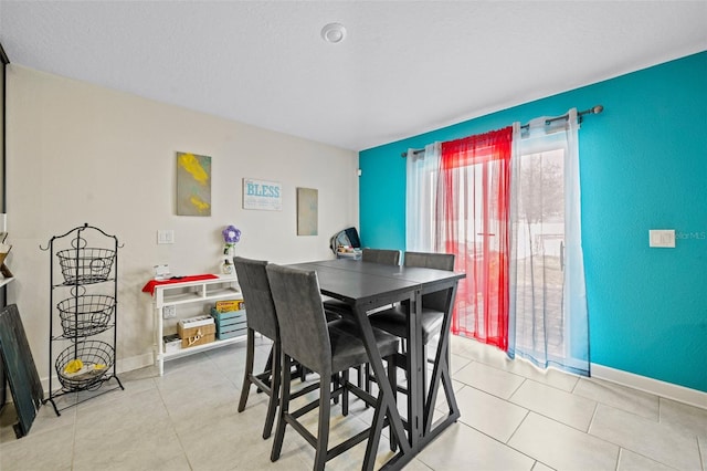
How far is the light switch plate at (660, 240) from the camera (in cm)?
216.8
